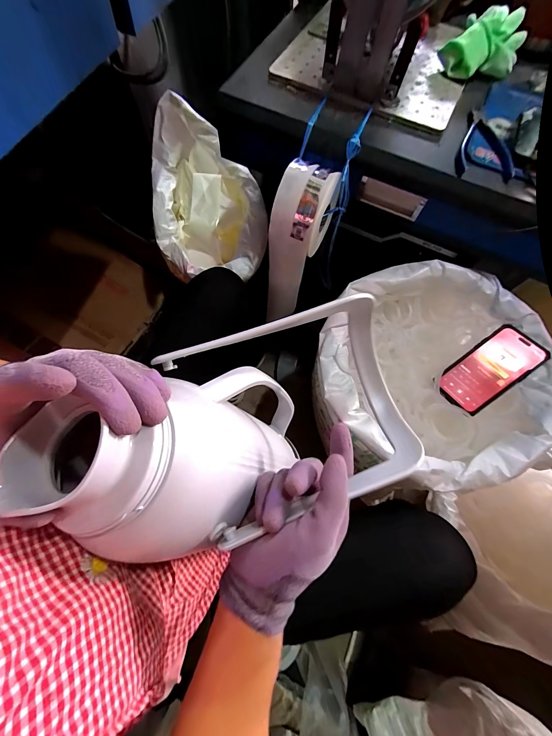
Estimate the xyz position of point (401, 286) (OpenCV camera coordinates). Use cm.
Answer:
(22.2, -14.3, 50.2)

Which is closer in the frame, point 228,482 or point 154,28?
point 228,482

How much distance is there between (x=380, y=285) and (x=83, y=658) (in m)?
0.549

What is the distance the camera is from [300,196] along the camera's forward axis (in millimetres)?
417

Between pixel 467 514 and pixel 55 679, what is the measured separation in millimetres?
822

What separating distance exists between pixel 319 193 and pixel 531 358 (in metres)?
0.422

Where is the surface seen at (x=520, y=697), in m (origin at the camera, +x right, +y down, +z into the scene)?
(0.611, 0.824, 0.708)

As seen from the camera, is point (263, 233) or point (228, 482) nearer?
point (228, 482)

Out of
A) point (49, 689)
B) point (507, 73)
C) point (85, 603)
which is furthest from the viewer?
point (507, 73)

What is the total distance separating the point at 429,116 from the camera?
42.8 centimetres

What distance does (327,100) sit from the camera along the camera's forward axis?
0.432 metres

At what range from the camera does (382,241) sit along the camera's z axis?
76.1 cm

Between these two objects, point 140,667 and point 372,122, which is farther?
point 372,122

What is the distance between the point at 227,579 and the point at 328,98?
63.8 cm

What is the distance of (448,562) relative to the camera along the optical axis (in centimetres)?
34.3

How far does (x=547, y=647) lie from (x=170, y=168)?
116.2 centimetres

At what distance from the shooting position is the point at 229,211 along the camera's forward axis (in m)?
0.682

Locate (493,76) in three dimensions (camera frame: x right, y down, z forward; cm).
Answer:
(34.9, -46.7, 46.1)

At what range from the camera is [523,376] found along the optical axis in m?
0.456

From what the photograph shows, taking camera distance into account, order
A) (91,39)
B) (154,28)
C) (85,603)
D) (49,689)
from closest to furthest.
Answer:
(49,689) → (85,603) → (91,39) → (154,28)

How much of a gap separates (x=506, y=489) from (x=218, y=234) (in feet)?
3.036

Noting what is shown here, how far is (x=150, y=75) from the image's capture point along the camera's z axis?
66.2 centimetres

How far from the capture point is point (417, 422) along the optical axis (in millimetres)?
488
